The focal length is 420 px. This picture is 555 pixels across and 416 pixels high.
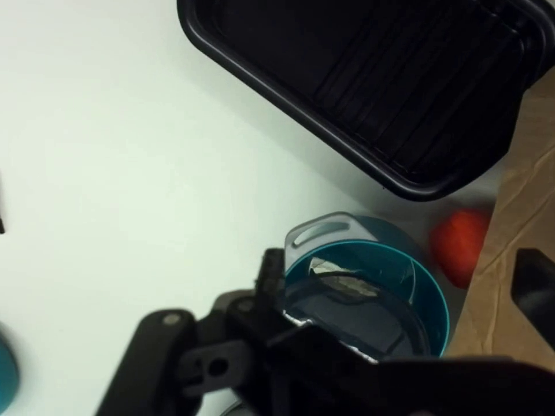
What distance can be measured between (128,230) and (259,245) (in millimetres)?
115

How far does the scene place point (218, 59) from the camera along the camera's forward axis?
0.996 ft

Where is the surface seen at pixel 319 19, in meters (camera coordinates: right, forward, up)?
(0.031, 0.305, 0.136)

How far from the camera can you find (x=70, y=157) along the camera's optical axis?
1.222 ft

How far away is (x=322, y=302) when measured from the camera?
0.261 metres

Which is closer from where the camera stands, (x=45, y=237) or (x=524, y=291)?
(x=524, y=291)

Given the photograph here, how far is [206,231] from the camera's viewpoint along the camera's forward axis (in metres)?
0.363

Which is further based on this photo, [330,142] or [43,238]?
[43,238]

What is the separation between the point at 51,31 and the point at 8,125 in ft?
0.289

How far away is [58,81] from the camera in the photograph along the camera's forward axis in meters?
0.359

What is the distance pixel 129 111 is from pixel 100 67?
4.0 centimetres

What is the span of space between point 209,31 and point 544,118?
223 mm

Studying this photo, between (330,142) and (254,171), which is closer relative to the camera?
(330,142)

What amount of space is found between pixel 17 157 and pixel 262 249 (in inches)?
8.79

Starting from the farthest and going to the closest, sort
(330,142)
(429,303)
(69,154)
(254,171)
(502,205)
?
(69,154), (254,171), (330,142), (429,303), (502,205)

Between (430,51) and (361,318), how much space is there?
0.191 m

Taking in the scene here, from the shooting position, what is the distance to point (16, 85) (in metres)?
0.368

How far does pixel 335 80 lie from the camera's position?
1.023 feet

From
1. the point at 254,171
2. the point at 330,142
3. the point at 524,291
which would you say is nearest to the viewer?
the point at 524,291

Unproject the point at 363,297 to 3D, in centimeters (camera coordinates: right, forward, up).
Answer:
(5.3, 25.6, -5.5)

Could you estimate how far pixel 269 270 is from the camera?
5.41 inches

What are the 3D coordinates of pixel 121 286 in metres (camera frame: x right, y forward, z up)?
(-0.139, 0.394, -0.070)

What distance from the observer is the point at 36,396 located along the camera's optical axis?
1.463ft
